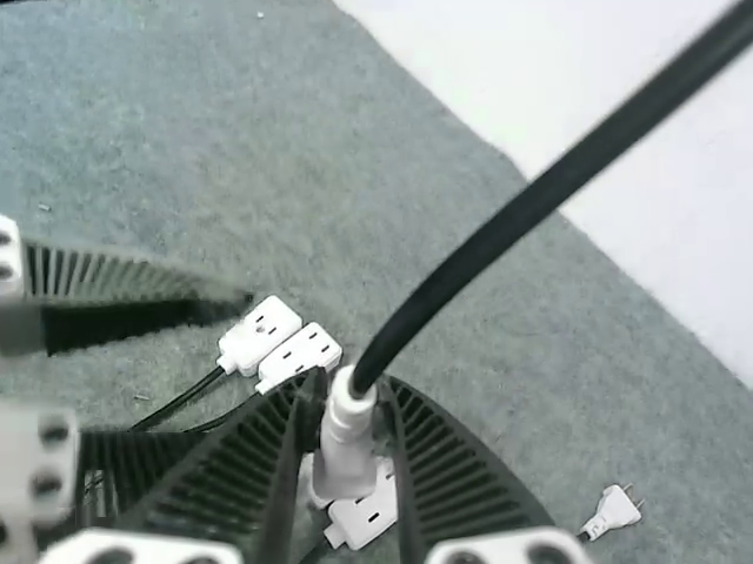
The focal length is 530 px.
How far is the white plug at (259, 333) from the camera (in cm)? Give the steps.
Physical span ≈ 5.5 cm
Endpoints: (224, 369), (288, 306)
Span in pixels = √((288 − 224)² + (369 − 306)²) = 90 px
Depth = focal length × physical span ÷ span in pixels = 530 × 5.5 ÷ 90 = 32.4 cm
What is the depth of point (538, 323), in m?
0.41
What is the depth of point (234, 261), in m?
0.38
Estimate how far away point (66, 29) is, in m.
0.48
